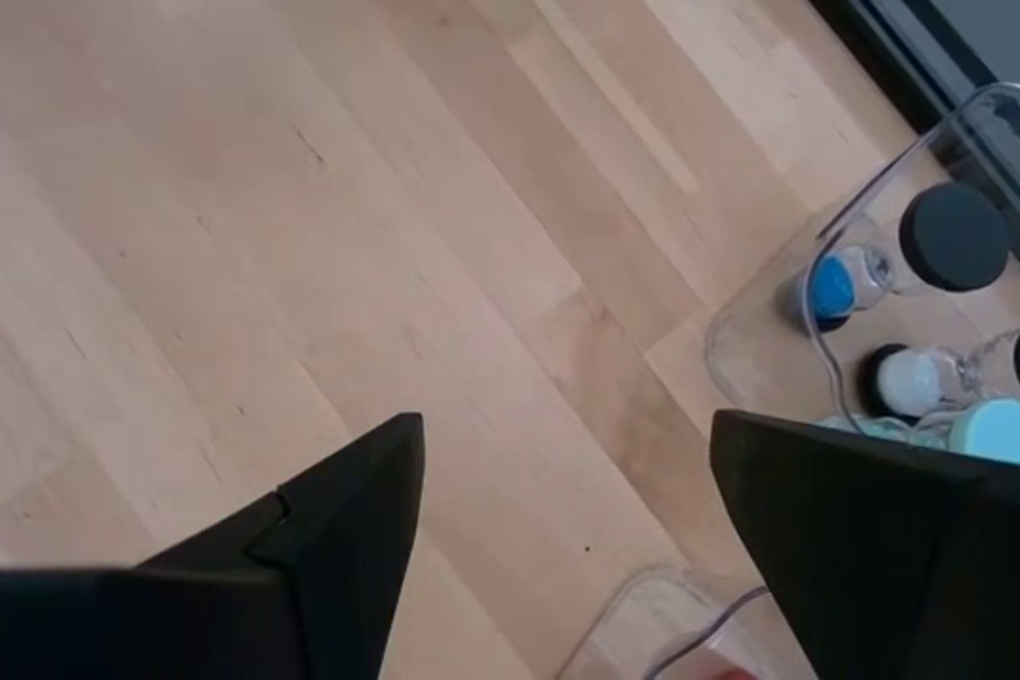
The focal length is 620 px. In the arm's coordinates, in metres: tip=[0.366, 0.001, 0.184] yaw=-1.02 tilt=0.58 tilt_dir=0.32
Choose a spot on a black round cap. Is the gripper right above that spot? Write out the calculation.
Black round cap: pixel (952, 225)
Where the gripper would land: (479, 456)
Error right in the picture ≈ 0.187 m
Error up in the picture ≈ 0.092 m
Picture right, in the arm's axes = (cos(yaw), sin(yaw)) = (cos(-1.02), sin(-1.02)) = (0.523, -0.852)
Picture up, in the arm's axes = (-sin(yaw), cos(yaw)) = (0.852, 0.523)
Move = error right × picture right + error up × picture up = 0.187 × (0.523, -0.852) + 0.092 × (0.852, 0.523) = (0.176, -0.111) m
Goal = tip + move = (0.366, 0.001) + (0.176, -0.111) = (0.542, -0.110) m
Distance to move = √(0.176² + (-0.111)²) = 0.208 m
Lined up (within 0.02 m)? 0.208 ≥ 0.02, so no
